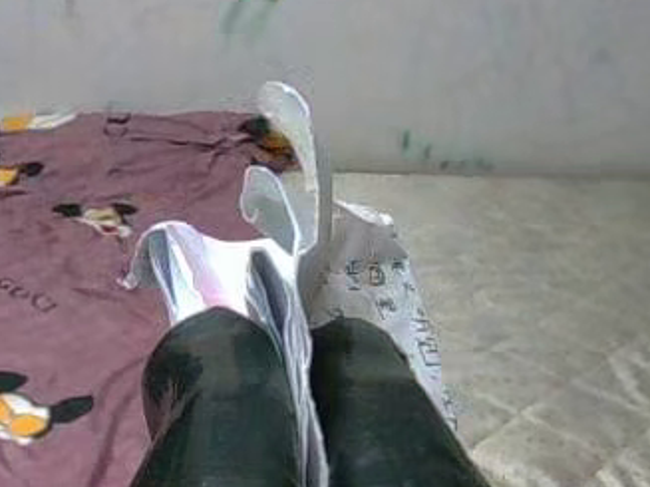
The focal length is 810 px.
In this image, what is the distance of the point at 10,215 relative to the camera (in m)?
1.125

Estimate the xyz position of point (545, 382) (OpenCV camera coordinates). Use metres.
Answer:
(0.232, 0.150, 0.893)

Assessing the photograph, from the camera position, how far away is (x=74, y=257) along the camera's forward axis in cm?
103.3

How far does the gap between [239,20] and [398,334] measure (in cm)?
132.1

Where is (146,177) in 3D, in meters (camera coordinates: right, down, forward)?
(-0.285, -0.103, 1.272)

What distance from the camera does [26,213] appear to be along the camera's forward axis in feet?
3.720

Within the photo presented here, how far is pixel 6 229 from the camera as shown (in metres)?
1.089

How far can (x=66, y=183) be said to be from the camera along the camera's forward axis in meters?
1.225

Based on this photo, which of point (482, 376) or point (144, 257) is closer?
point (144, 257)

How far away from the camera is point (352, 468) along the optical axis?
2.62 inches

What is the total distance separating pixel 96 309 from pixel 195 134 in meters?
0.526

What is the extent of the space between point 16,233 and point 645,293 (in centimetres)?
83.6

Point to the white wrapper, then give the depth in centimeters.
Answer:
[267,251], 10.1 centimeters

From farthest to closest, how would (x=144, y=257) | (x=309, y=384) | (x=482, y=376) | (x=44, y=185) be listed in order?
1. (x=44, y=185)
2. (x=482, y=376)
3. (x=144, y=257)
4. (x=309, y=384)

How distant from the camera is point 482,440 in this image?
792mm

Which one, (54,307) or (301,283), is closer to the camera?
(301,283)

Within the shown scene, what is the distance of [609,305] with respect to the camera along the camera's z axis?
106.4cm

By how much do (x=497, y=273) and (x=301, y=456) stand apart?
1.077 meters
